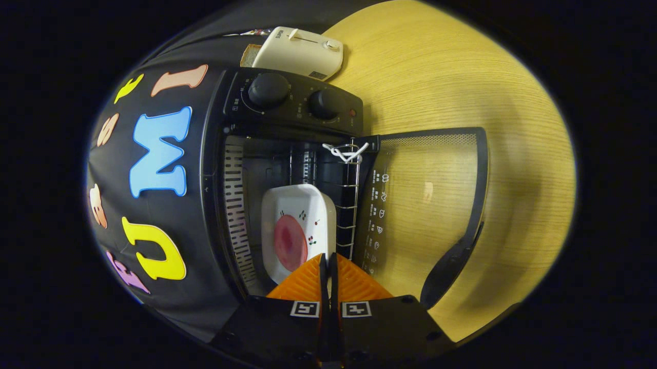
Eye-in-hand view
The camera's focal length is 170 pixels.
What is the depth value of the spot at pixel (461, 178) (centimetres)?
Looks like 11.9cm.
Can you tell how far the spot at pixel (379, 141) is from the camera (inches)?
Estimated at 6.6in.
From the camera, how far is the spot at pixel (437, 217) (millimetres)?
Estimated at 138mm.
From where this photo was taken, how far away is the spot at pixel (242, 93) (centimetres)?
The spot at pixel (242, 93) sits about 10.3cm away.
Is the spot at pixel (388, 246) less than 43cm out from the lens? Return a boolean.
True
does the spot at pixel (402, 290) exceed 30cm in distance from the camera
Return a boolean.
False
